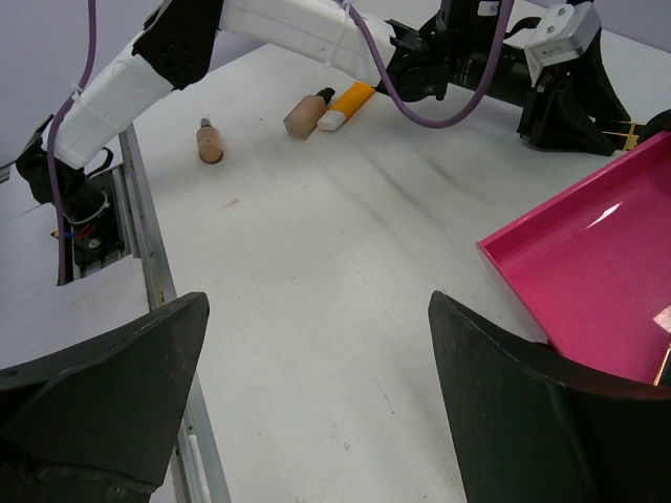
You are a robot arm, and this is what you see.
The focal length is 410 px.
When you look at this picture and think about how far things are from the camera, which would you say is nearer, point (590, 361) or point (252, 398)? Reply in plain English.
Point (590, 361) is closer to the camera.
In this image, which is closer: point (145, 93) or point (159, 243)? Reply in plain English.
Point (145, 93) is nearer.
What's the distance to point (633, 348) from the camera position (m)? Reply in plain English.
0.231 metres or so.
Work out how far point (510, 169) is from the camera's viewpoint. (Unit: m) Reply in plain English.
It's about 0.480 metres away.
